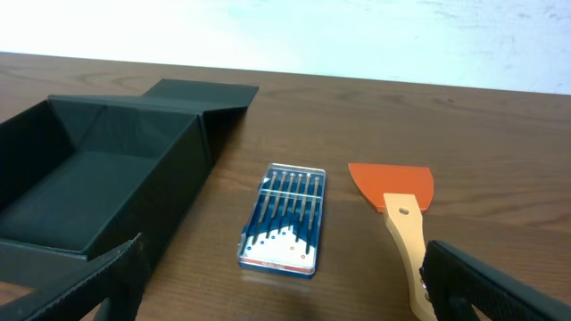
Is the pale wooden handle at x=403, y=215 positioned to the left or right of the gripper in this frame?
right
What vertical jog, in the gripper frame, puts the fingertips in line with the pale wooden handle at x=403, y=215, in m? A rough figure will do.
0.10m down
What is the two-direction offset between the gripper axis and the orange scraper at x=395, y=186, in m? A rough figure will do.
0.13m right, then 0.10m down
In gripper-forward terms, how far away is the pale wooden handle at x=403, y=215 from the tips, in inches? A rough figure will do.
7in
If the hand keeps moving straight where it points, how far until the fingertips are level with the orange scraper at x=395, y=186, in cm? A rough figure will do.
22cm
